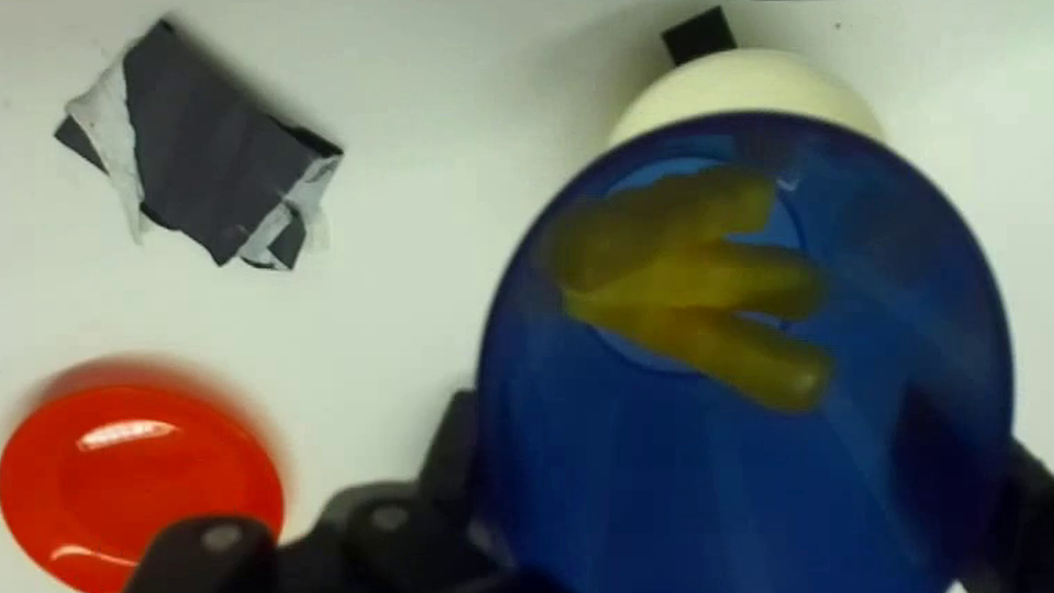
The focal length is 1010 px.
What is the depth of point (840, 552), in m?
0.155
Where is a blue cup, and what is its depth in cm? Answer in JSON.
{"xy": [765, 531], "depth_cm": 16.2}
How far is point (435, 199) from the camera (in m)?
0.311
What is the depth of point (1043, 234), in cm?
31.8
